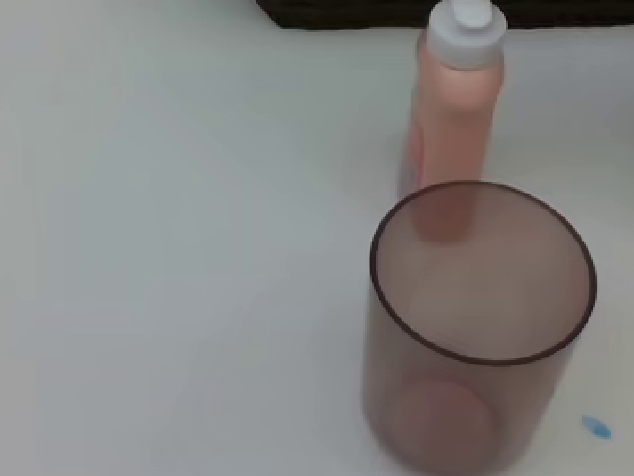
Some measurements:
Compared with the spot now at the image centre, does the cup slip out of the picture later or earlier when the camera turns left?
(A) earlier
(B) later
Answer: (A) earlier
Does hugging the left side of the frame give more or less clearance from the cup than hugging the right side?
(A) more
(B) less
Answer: (A) more
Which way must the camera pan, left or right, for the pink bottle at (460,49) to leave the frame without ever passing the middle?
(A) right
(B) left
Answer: (B) left
